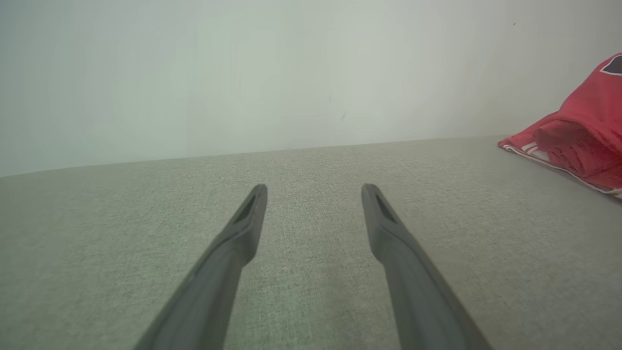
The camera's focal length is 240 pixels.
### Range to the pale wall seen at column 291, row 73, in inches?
17.5

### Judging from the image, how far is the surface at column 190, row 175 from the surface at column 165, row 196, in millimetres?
46

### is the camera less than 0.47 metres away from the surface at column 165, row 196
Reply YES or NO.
YES

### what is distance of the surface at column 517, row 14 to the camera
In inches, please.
19.1

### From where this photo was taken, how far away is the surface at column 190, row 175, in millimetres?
259

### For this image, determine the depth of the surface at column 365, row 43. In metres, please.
0.449

